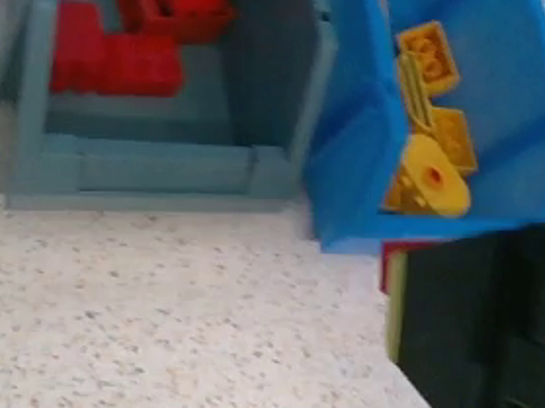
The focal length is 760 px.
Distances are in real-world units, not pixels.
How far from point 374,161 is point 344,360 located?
129mm

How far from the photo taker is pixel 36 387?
38.0 cm

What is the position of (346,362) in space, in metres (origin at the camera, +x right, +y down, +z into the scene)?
(0.046, 0.096, 0.461)

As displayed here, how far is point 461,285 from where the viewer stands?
0.205 metres

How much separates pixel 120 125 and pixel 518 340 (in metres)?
0.319

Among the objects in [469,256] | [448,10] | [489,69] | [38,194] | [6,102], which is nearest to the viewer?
[469,256]

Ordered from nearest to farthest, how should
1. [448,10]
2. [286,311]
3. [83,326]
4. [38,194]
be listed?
[38,194], [83,326], [286,311], [448,10]

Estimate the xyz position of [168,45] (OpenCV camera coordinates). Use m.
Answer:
(-0.062, -0.095, 0.464)

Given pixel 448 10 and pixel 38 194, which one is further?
pixel 448 10

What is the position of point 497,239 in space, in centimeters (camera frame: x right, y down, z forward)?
(5.9, 0.9, 19.5)

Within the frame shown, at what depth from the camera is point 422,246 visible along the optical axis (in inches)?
8.75

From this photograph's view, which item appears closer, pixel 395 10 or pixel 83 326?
pixel 83 326

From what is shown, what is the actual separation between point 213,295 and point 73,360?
0.285ft

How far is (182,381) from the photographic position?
413mm

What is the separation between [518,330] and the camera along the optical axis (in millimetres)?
189

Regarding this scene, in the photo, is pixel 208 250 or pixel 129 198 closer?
pixel 129 198

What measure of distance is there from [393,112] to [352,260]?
4.94 inches

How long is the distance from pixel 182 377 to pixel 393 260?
0.695 ft

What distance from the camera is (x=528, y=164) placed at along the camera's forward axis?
494 millimetres

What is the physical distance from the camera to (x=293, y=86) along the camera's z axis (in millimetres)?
415

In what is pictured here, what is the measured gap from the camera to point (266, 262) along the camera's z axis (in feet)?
1.519

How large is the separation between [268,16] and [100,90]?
10.6cm

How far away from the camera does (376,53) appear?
16.26 inches
